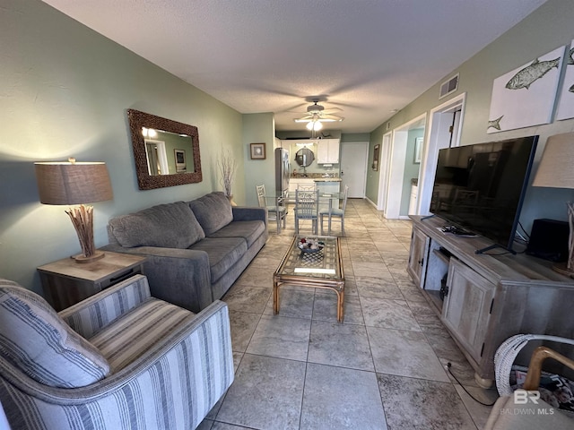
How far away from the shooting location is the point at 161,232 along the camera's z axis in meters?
2.16

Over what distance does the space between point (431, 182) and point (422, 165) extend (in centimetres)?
30

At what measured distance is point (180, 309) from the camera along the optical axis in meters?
1.42

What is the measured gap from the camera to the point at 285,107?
4312 mm

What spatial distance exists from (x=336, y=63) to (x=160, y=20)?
5.35ft

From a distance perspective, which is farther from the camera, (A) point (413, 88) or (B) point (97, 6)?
(A) point (413, 88)

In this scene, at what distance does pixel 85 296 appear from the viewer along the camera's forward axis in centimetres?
148

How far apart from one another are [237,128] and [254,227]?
249 centimetres

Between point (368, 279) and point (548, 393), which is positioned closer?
point (548, 393)

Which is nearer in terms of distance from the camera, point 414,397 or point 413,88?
point 414,397

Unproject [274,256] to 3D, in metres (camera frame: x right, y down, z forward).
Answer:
(-0.17, 0.58, 3.23)

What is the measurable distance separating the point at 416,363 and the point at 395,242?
248 cm

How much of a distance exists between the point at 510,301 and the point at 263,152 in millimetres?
4441

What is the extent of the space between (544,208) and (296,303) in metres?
1.97

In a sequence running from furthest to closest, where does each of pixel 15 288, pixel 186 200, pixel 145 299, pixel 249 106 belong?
pixel 249 106 → pixel 186 200 → pixel 145 299 → pixel 15 288

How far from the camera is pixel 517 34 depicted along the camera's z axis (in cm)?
176

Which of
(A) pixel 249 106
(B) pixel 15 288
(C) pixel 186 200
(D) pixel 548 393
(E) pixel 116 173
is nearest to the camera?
(B) pixel 15 288

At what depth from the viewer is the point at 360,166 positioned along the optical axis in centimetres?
802

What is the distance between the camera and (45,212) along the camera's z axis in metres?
1.60

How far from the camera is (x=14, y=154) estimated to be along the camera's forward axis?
143 cm

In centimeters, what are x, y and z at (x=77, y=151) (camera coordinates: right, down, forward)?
(-162, -49, 179)

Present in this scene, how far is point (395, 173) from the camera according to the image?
199 inches

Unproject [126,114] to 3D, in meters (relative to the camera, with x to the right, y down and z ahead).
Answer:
(-1.53, -0.96, 2.20)
